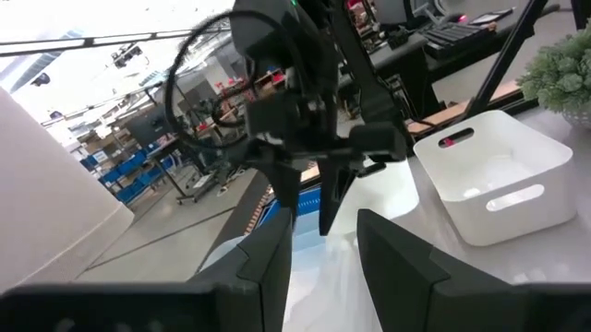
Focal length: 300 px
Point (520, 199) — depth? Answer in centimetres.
32.6 centimetres

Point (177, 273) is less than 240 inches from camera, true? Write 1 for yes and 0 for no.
1

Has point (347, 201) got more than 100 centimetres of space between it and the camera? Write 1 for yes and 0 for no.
0

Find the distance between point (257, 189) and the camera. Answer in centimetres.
361.6 centimetres

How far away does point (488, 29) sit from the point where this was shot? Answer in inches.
33.7 inches

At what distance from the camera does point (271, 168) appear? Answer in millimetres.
308 millimetres

